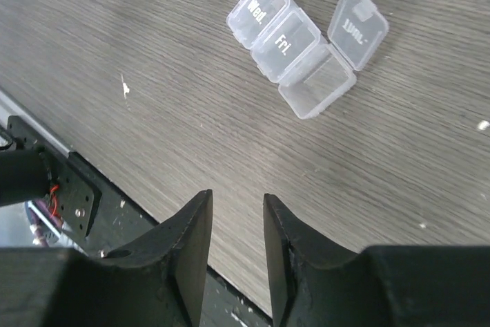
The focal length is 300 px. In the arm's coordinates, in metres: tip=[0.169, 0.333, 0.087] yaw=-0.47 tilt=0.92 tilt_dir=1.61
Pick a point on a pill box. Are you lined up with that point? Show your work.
Pill box: at (285, 48)
Spot straight below the gripper: (293, 180)
Gap right in the picture: about 0.004 m
Gap up in the picture: about 0.084 m
Picture right, in the arm's axes = (cos(yaw), sin(yaw)) = (cos(-0.47), sin(-0.47)) = (0.892, -0.453)
Picture up, in the arm's axes = (-sin(yaw), cos(yaw)) = (0.453, 0.892)
Move = gap right * picture right + gap up * picture up = 0.004 * (0.892, -0.453) + 0.084 * (0.453, 0.892) = (0.042, 0.073) m
Target = tip + move = (0.169, 0.333) + (0.042, 0.073) = (0.211, 0.406) m
Length of the move = sqrt(0.042^2 + 0.073^2) = 0.084 m
Lined up (within 0.02 m)? 0.084 >= 0.02, so no
